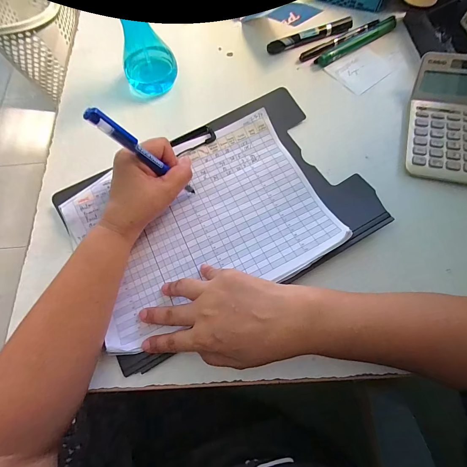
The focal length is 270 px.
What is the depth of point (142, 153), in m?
0.28
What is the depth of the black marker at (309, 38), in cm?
41.9
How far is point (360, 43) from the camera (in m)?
0.40
